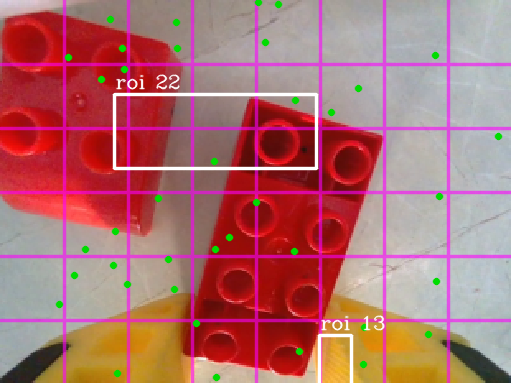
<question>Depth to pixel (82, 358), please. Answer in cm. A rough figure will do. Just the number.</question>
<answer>6</answer>
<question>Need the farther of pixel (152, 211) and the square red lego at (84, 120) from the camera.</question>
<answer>pixel (152, 211)</answer>
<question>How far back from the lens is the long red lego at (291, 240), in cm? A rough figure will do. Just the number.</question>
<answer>7</answer>
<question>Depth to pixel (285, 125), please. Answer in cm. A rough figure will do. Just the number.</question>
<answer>6</answer>
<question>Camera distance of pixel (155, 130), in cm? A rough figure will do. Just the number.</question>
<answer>7</answer>
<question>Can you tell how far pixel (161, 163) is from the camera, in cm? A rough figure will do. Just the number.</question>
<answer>8</answer>
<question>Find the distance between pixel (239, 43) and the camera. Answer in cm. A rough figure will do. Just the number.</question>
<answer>8</answer>
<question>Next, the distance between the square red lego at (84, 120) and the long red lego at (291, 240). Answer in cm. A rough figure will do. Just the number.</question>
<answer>5</answer>
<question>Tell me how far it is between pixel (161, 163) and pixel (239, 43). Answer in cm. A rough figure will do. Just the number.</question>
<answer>4</answer>
